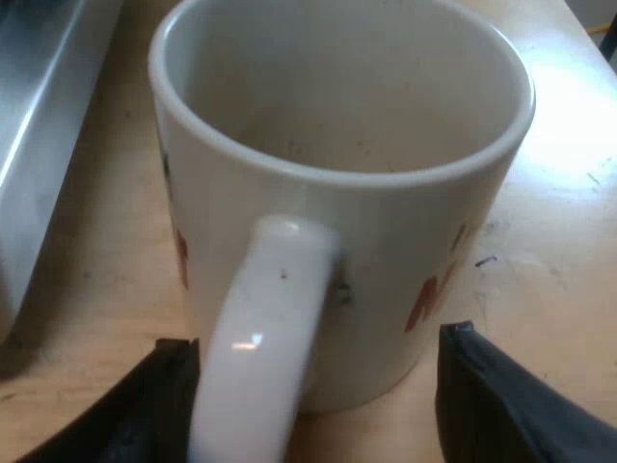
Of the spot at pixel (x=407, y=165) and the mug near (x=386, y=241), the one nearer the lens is the mug near (x=386, y=241).
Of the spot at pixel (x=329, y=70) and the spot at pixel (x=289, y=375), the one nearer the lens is the spot at pixel (x=289, y=375).
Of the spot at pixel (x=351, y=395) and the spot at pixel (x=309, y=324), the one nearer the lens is the spot at pixel (x=309, y=324).
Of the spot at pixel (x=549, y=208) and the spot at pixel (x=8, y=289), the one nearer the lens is the spot at pixel (x=8, y=289).
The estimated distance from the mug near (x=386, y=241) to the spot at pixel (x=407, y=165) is 6.9 cm.
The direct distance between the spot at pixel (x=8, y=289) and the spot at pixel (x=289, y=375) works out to 10.2 cm.
